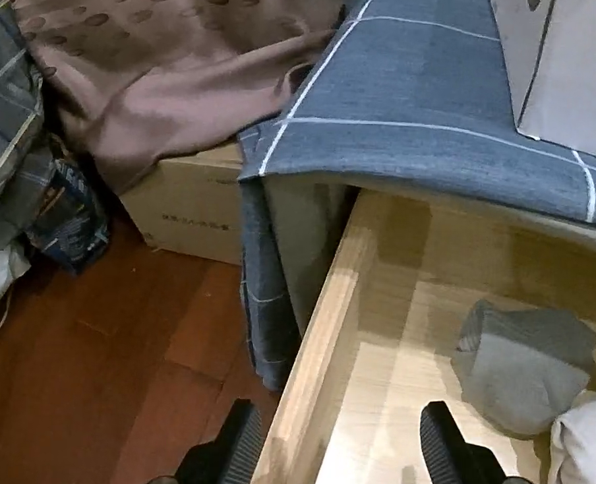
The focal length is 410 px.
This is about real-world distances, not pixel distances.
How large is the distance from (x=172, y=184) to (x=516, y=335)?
48.0cm

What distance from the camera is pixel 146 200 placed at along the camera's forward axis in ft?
1.99

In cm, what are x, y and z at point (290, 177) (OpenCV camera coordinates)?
(-0.3, -2.5, 15.7)

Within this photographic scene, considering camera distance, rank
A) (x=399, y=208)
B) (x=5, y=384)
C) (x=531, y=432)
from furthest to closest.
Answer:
(x=5, y=384), (x=399, y=208), (x=531, y=432)

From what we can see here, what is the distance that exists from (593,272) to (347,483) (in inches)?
9.66

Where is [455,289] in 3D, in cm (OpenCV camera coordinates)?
(10.9, 3.1, 26.5)

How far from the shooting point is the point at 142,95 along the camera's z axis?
547mm

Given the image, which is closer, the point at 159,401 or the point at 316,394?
the point at 316,394

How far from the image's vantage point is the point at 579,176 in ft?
0.42

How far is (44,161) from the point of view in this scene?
557mm

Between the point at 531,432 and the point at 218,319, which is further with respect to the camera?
the point at 218,319

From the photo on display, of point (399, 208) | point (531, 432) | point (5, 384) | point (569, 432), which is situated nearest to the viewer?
point (569, 432)

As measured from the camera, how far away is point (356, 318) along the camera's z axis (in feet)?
0.76

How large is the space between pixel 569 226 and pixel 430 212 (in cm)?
17.8

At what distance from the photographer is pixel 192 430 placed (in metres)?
0.53

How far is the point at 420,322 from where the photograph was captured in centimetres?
25.4

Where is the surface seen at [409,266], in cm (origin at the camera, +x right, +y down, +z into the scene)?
(7.9, 1.6, 27.9)

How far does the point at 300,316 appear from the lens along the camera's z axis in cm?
27.5

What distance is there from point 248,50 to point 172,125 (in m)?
0.15

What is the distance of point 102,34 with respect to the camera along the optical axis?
20.34 inches

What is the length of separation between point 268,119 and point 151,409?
0.45 m

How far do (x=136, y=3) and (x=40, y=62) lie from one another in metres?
0.23

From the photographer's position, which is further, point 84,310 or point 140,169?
point 84,310
